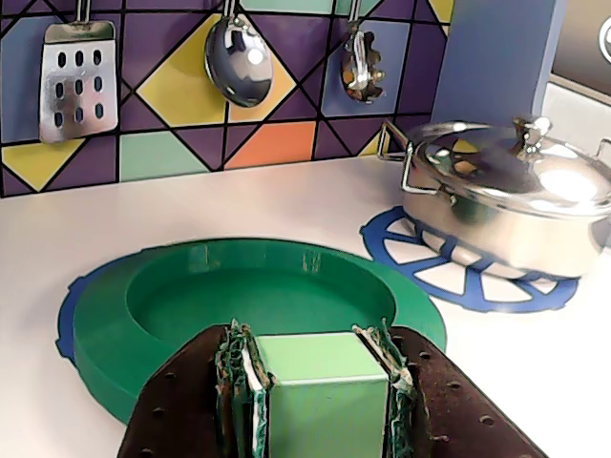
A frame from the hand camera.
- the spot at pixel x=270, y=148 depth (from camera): 330 millimetres
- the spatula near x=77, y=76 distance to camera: 237 millimetres
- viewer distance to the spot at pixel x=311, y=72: 322 millimetres
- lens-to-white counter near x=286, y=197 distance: 302 millimetres
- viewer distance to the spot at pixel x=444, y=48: 369 millimetres
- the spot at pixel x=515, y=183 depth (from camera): 248 millimetres
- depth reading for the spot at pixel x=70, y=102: 239 millimetres
